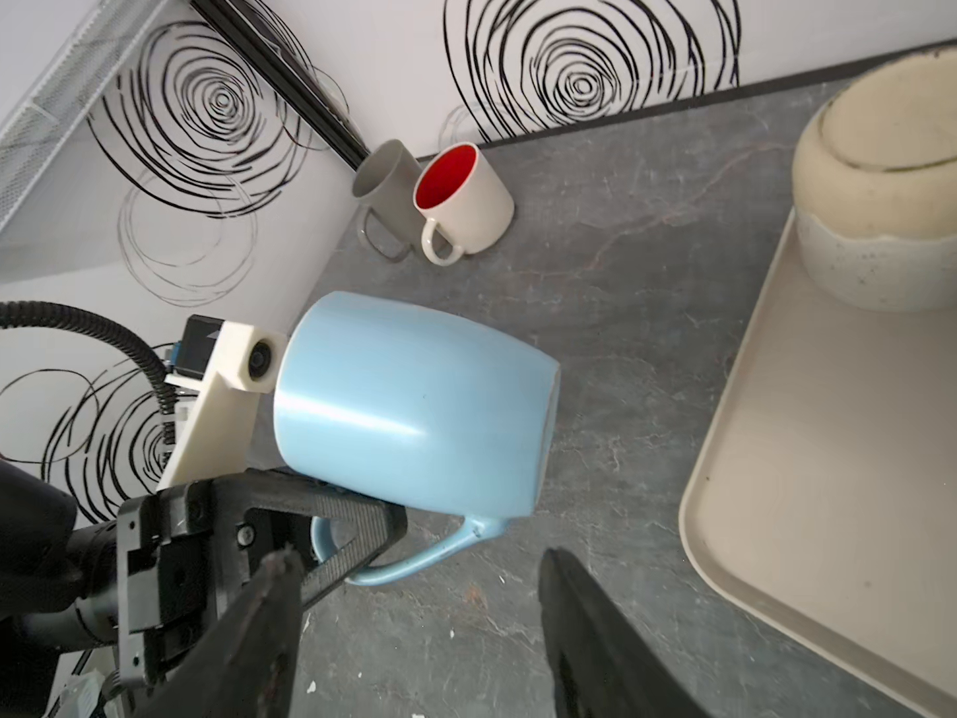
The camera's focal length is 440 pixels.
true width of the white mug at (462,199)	0.087 m.
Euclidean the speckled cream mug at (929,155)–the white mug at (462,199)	0.312 m.
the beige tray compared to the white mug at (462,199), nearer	The beige tray.
